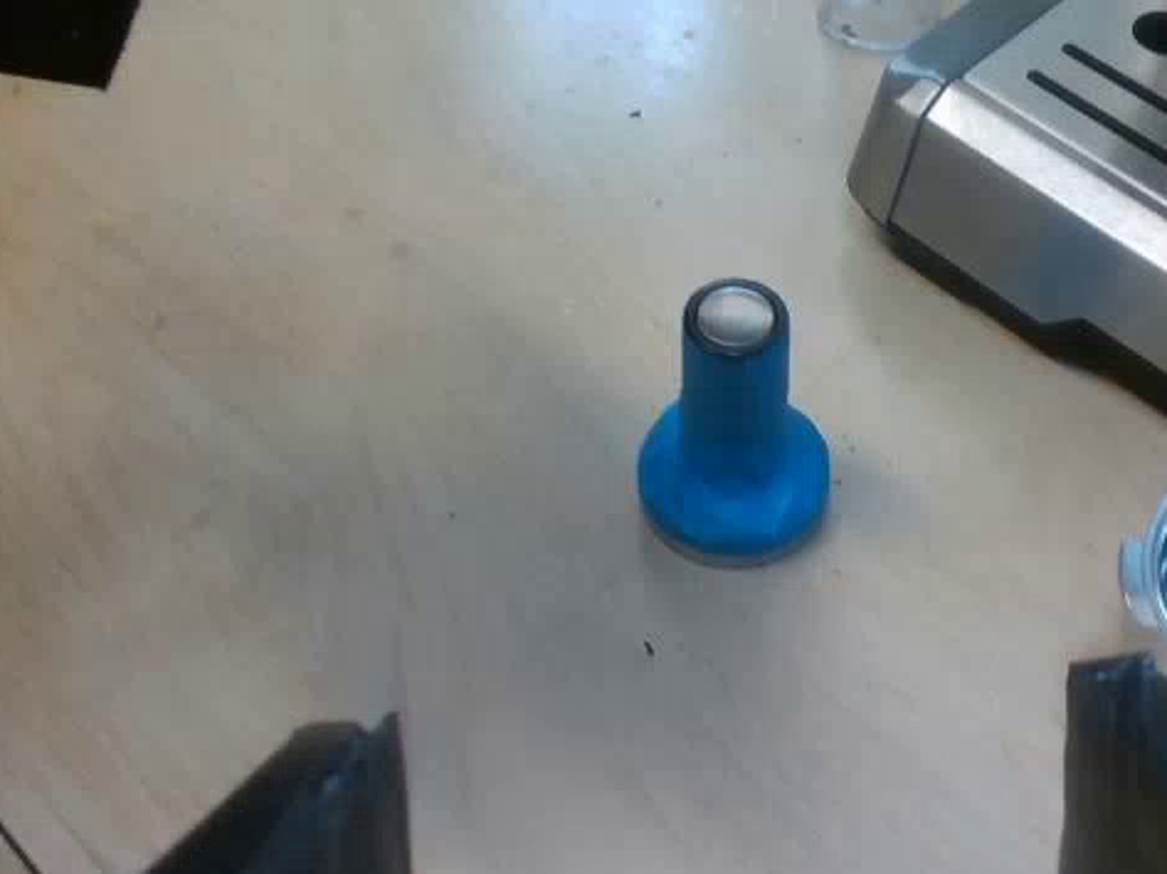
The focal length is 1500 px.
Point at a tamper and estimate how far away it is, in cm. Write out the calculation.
Location: (734, 448)
Endpoints: (657, 422), (810, 422)
Size in pixels = 810 - 657 = 153 px
Actual size ≈ 4.0 cm
Distance = focal length × actual size / size in pixels = 1500 × 4.0 / 153 = 39.2 cm
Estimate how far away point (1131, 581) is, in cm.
31.7
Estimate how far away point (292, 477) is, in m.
0.405
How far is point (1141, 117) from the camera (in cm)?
40.4
